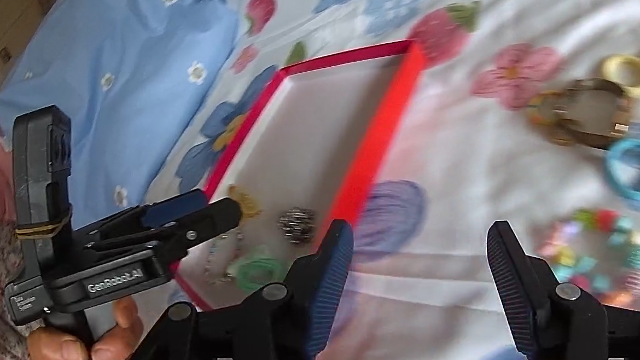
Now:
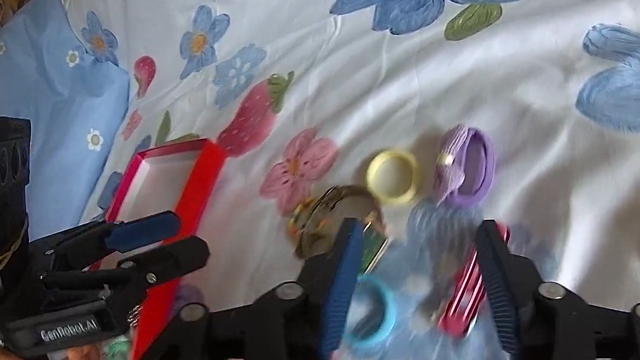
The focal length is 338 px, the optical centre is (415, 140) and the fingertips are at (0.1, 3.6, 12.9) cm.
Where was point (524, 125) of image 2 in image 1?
out of view
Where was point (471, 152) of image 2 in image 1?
out of view
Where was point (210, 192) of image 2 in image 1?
[411, 94]
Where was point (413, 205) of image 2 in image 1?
out of view
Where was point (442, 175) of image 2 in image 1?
out of view
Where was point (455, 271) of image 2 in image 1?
out of view
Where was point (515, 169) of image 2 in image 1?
out of view
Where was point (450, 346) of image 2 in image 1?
out of view
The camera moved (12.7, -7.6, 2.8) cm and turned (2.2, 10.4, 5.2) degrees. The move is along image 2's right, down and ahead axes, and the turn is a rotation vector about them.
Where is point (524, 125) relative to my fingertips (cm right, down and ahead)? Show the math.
Match in image 1: out of view, so can't triangulate
Depth ~ 19.1 cm
Right of the camera ~ 6.4 cm
Down from the camera ~ -0.9 cm
From the fingertips = (right, down, depth) - fingertips = (6.4, -0.9, 19.1) - (0.1, 3.6, 12.9) = (6.3, -4.5, 6.2) cm
Is that point where the fingertips would close? no
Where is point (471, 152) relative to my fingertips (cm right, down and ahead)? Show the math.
Match in image 1: out of view, so can't triangulate
Depth ~ 19.0 cm
Right of the camera = (x - centre x) * depth / focal length = (471 - 415) * 19.0 / 338 = 3.1 cm
Down from the camera = (y - centre y) * depth / focal length = (152 - 140) * 19.0 / 338 = 0.7 cm
From the fingertips = (right, down, depth) - fingertips = (3.1, 0.7, 19.0) - (0.1, 3.6, 12.9) = (3.0, -2.9, 6.1) cm
Is that point where the fingertips would close? no
